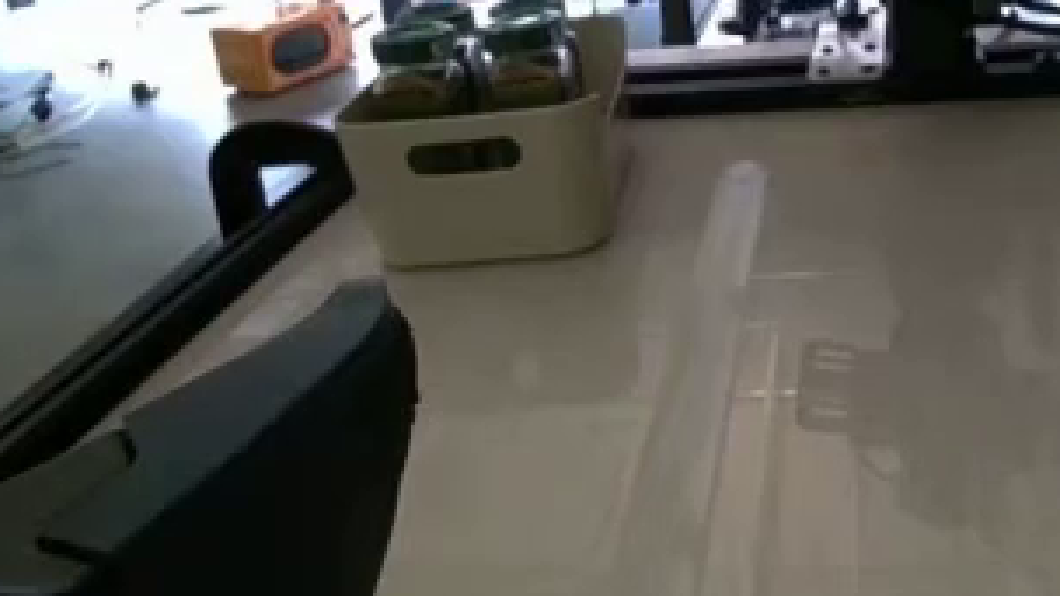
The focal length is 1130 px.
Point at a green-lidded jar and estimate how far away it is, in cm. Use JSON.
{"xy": [531, 67], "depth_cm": 67.1}
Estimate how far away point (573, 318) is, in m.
0.55
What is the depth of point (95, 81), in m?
4.00
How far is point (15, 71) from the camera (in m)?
4.02
